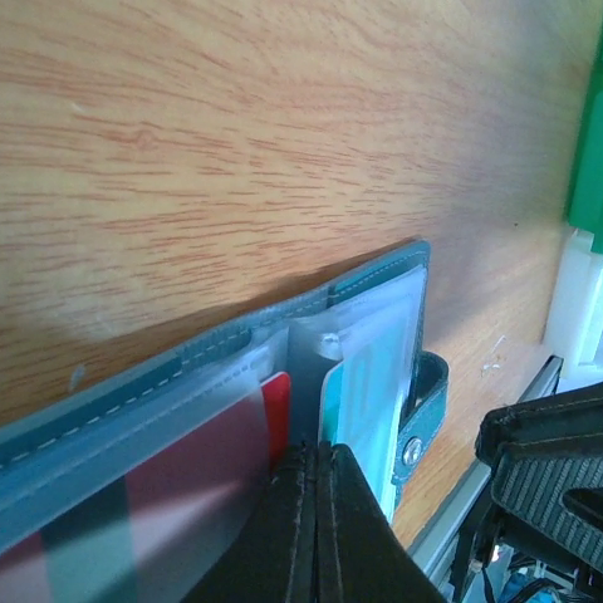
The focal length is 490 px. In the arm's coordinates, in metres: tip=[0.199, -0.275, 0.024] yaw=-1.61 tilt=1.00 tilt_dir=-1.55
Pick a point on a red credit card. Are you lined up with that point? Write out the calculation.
Red credit card: pixel (275, 400)
Where the gripper would land, going straight down: (248, 439)
Error right in the image ≈ -0.005 m (measured parallel to the ground, though from here the point appears right of the landing spot)
Error up in the image ≈ 0.017 m
Image right, in the arm's axes = (cos(yaw), sin(yaw)) = (cos(-1.61), sin(-1.61)) = (-0.039, -0.999)
Image up, in the arm's axes = (-sin(yaw), cos(yaw)) = (0.999, -0.039)
Move = error right × image right + error up × image up = -0.005 × (-0.039, -0.999) + 0.017 × (0.999, -0.039) = (0.017, 0.004) m
Goal = tip + move = (0.199, -0.275) + (0.017, 0.004) = (0.216, -0.271) m
Distance to move = √(0.017² + 0.004²) = 0.017 m
Lined up (within 0.02 m)? 0.017 < 0.02, so yes
